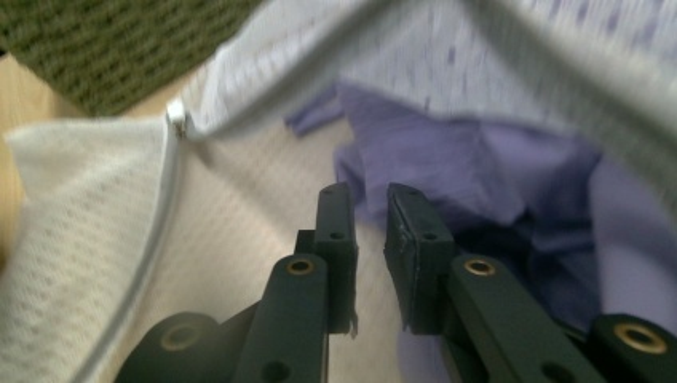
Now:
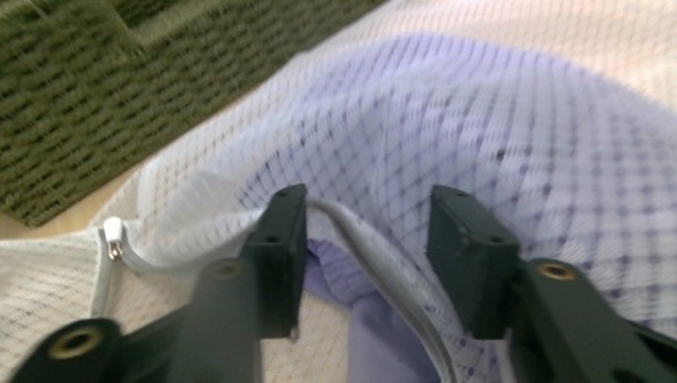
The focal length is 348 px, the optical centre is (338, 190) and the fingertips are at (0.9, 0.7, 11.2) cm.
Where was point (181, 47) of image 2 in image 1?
out of view
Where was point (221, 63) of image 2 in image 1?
out of view
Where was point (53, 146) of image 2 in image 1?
[122, 31]
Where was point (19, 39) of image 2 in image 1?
out of view
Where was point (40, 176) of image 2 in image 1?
[108, 65]
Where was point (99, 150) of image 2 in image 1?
[166, 43]
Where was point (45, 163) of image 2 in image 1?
[113, 51]
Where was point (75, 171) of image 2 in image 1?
[142, 64]
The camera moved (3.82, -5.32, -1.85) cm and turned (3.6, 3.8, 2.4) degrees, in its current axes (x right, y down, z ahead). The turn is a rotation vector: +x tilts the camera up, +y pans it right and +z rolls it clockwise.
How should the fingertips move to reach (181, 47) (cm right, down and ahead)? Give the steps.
Match in image 1: out of view, so can't triangulate
Estimated depth ≈ 25.2 cm
Right of the camera = (x - centre x) · depth / focal length = (181 - 338) · 25.2 / 348 = -11.4 cm
Down from the camera = (y - centre y) · depth / focal length = (47 - 190) · 25.2 / 348 = -10.4 cm
From the fingertips = (right, down, depth) - fingertips = (-11.4, -10.4, 25.2) - (0.9, 0.7, 11.2) = (-12.3, -11.1, 14.0) cm
Would closing now pinch that exact spot? no
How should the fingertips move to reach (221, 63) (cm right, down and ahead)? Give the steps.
Match in image 1: out of view, so can't triangulate
Estimated depth ≈ 27.3 cm
Right of the camera = (x - centre x) · depth / focal length = (221 - 338) · 27.3 / 348 = -9.2 cm
Down from the camera = (y - centre y) · depth / focal length = (63 - 190) · 27.3 / 348 = -10.0 cm
From the fingertips = (right, down, depth) - fingertips = (-9.2, -10.0, 27.3) - (0.9, 0.7, 11.2) = (-10.1, -10.7, 16.1) cm
Would closing now pinch that exact spot? no
